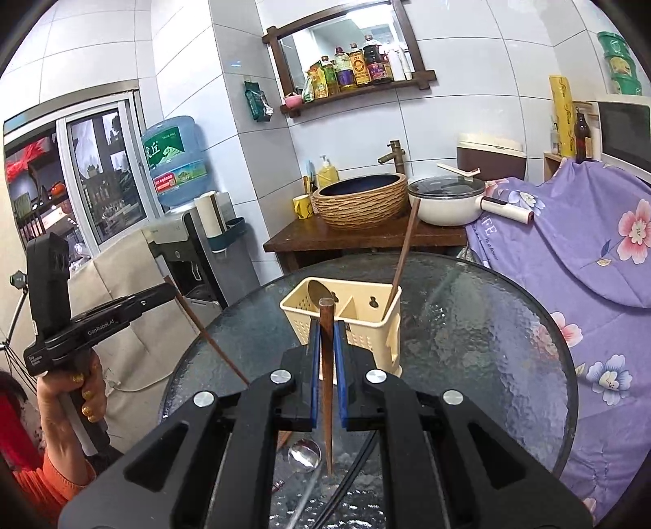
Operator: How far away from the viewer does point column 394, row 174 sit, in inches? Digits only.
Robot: 39.4
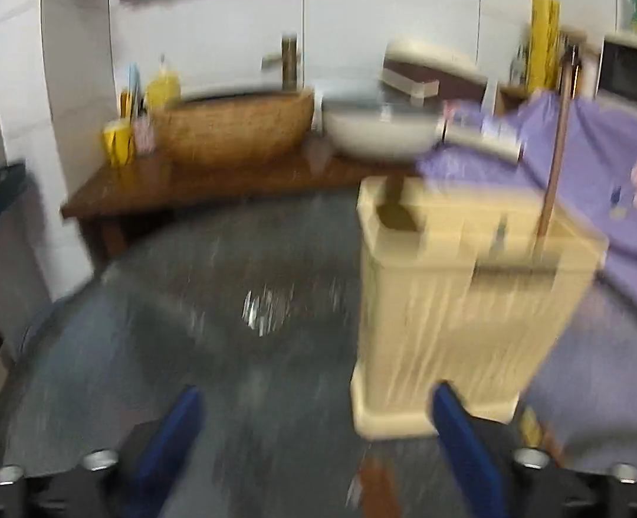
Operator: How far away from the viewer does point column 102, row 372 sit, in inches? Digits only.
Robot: 11.1
